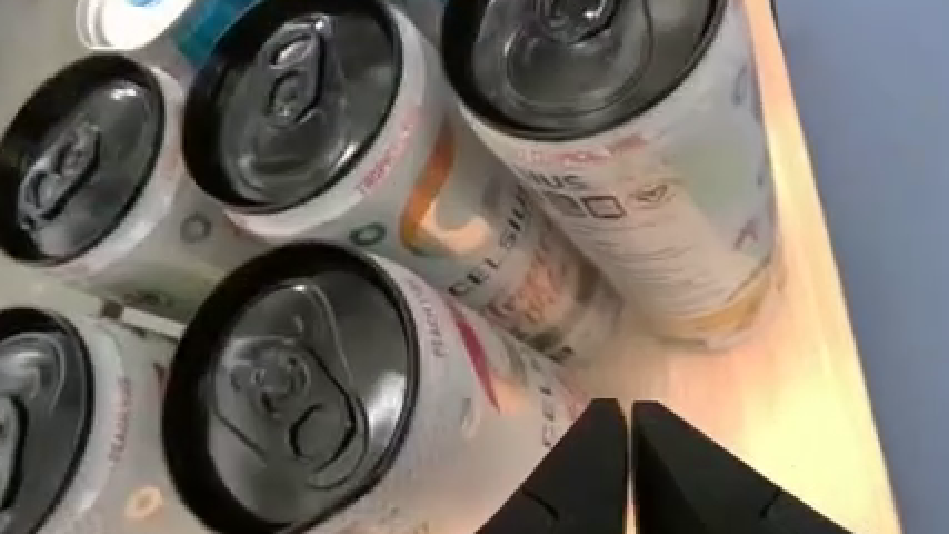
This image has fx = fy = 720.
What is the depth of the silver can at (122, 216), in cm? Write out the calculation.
True span ≈ 5.0 cm
Endpoints: (93, 290), (175, 86)
Span in the image = sqrt((175 - 93)^2 + (290 - 86)^2) = 220 px
Distance = focal length * true span / span in the image = 720 * 5.0 / 220 = 16.4 cm
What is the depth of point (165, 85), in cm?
16.3
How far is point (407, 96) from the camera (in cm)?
14.3
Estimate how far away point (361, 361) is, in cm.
12.6
